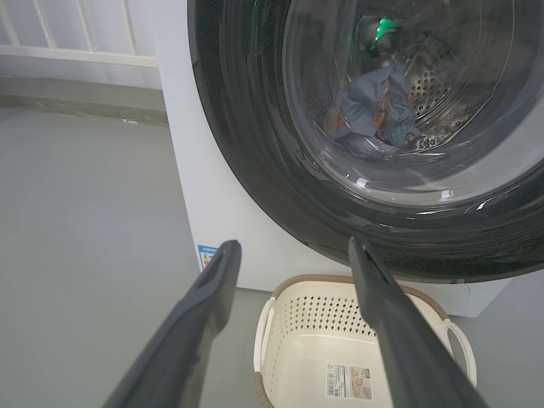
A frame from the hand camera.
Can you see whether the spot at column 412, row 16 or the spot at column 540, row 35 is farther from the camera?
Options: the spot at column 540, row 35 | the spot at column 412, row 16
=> the spot at column 412, row 16
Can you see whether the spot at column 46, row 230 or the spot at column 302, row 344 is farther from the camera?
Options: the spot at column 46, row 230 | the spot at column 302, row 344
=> the spot at column 46, row 230
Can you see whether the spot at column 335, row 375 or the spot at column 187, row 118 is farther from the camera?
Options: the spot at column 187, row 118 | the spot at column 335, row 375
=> the spot at column 335, row 375
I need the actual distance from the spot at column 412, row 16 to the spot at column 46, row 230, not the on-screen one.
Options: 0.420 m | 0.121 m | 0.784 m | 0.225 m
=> 0.784 m
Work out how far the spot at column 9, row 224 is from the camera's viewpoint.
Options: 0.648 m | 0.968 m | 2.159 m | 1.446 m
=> 0.648 m
